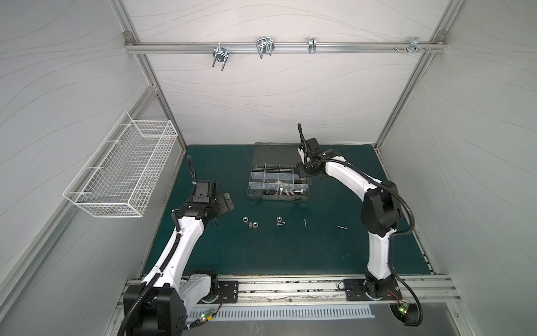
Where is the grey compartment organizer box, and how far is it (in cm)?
(271, 177), 106.1 cm
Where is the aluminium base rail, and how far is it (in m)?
(325, 292), 0.760 m
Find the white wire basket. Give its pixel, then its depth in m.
(141, 144), 0.805 m
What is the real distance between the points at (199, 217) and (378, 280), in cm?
58.2
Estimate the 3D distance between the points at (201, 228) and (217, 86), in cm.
70.5
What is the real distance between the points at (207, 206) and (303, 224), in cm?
49.2
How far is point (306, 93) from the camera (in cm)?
100.3
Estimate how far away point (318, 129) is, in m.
1.202
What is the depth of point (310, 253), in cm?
84.1
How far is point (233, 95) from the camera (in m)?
1.012
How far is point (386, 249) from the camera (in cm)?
59.3
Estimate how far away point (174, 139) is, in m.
0.808
